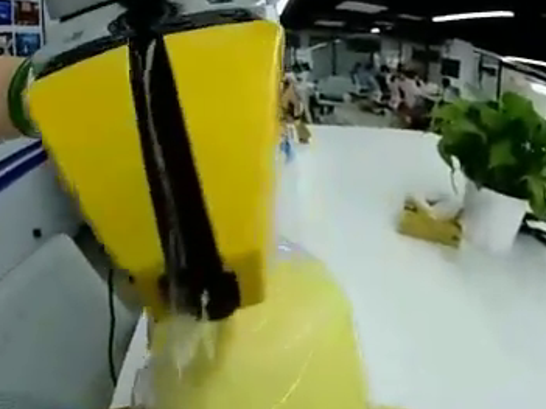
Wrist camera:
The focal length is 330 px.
Estimate the real-world distance between pixel (358, 154) and the white table at pixel (503, 316). Measure in mm.
Answer:
860
how far behind pixel (358, 154), depth-wise, is pixel (442, 13)? Measure in mm.
Answer:
3054
farther from camera: pixel (69, 280) than the white table at pixel (503, 316)?
Answer:
No
pixel (385, 358) further than 200 mm from cam
Answer:
Yes
Camera-to-pixel (475, 324) range? Measure in mm.
Answer:
390
Does pixel (336, 58) lie farther from the camera than pixel (423, 372)?
Answer:
Yes
